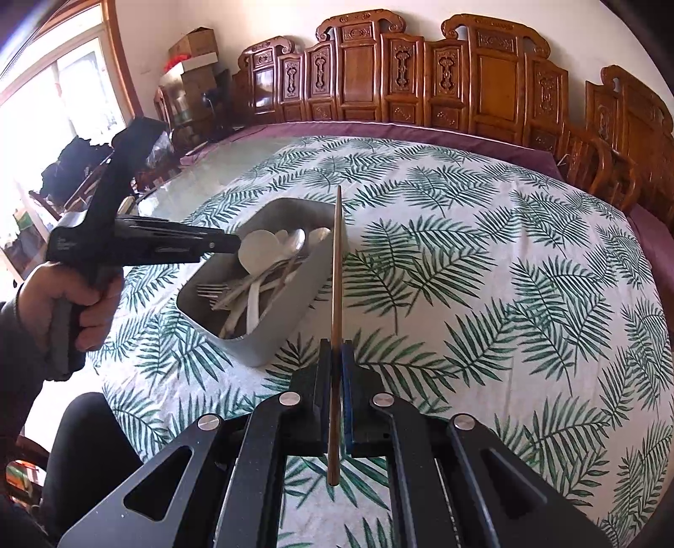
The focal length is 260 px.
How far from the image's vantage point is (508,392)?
182 millimetres

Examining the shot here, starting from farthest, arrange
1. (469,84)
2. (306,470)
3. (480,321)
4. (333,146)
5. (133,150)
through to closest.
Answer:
(469,84) > (333,146) > (480,321) > (306,470) > (133,150)

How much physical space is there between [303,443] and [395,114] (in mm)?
1375

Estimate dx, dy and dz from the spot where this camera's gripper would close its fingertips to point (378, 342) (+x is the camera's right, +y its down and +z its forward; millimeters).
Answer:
(40, 18, 113)

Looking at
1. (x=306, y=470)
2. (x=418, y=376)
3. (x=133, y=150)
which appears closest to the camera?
(x=133, y=150)

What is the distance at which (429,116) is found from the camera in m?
0.98

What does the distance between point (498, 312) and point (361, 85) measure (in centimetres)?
134.4

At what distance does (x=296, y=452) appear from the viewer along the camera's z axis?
0.07 m

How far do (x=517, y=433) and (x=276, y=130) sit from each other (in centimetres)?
156.6

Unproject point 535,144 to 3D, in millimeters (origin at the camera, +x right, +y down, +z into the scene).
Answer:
(885, -621, 764)

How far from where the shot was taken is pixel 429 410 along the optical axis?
190 millimetres

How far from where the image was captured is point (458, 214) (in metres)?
0.35

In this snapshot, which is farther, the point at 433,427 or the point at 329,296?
the point at 329,296

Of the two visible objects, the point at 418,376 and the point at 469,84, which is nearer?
the point at 418,376

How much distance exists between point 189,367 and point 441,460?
27.3cm

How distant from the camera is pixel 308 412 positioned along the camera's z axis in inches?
2.95

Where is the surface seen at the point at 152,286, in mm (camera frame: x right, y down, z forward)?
(-301, 4, 350)

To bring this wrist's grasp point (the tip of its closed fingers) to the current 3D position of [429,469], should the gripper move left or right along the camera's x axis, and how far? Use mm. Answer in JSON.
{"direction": "right", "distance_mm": 22}

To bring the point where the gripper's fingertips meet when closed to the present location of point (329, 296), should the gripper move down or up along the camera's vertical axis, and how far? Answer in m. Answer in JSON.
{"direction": "up", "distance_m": 0.023}

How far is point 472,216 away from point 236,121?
76.59 inches

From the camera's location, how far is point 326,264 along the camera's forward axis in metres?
0.29

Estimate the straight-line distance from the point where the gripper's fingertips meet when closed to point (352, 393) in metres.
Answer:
0.05

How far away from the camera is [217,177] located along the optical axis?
61.1cm

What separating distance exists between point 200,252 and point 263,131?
148.7 centimetres

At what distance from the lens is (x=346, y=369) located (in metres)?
0.10

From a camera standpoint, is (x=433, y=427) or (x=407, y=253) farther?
(x=407, y=253)

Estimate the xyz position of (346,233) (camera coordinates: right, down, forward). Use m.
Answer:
(0.016, -0.069, 0.351)
